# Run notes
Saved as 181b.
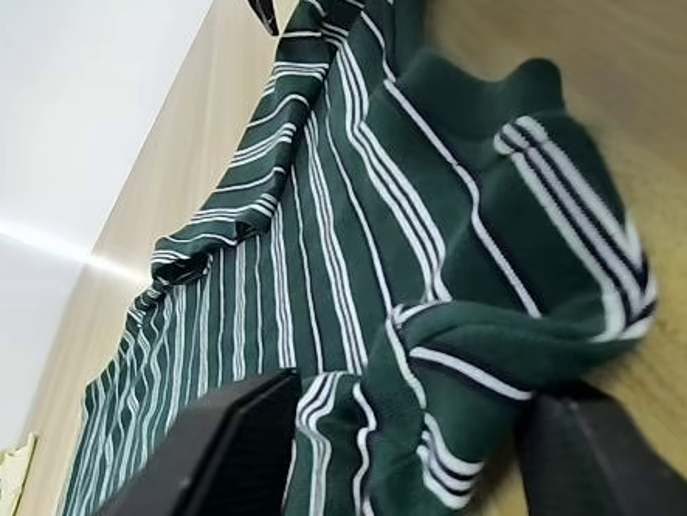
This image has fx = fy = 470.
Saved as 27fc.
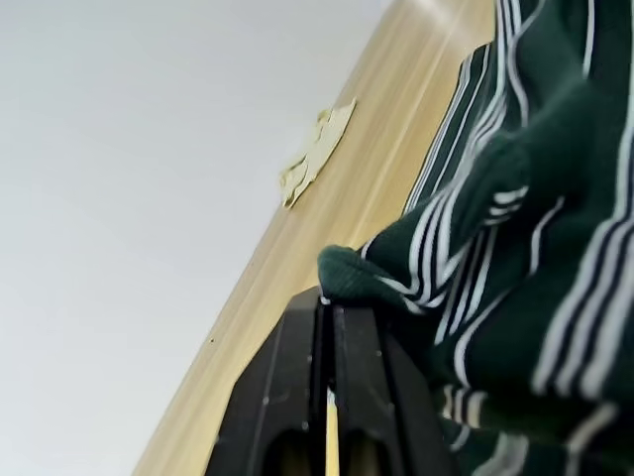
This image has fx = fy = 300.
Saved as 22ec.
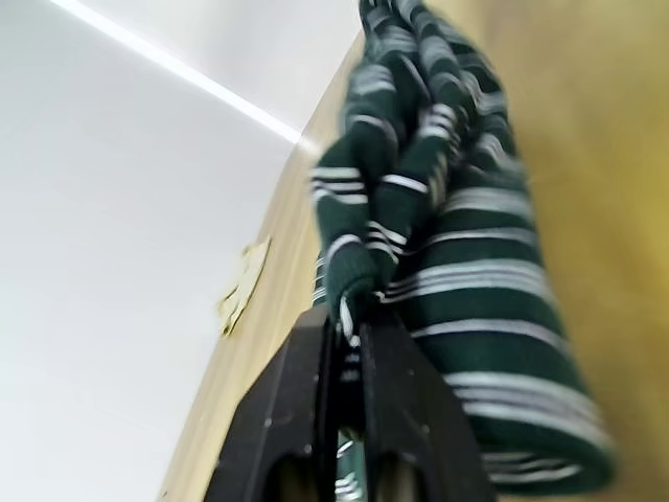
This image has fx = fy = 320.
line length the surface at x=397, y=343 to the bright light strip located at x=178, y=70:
40.7 in.
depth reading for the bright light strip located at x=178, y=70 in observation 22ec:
32.8 in.
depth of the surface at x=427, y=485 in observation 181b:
3.7 in.
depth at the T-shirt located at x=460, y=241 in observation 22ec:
3.7 in.
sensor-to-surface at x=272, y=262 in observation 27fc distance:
18.7 in.
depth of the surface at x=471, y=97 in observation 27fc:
8.8 in.
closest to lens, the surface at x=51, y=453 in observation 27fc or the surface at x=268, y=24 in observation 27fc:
The surface at x=51, y=453 in observation 27fc.
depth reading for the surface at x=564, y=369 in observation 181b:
3.1 in.
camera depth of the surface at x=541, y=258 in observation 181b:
3.9 in.
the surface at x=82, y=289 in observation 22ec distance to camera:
23.0 in.
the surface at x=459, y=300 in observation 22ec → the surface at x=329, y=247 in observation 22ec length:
1.5 in.
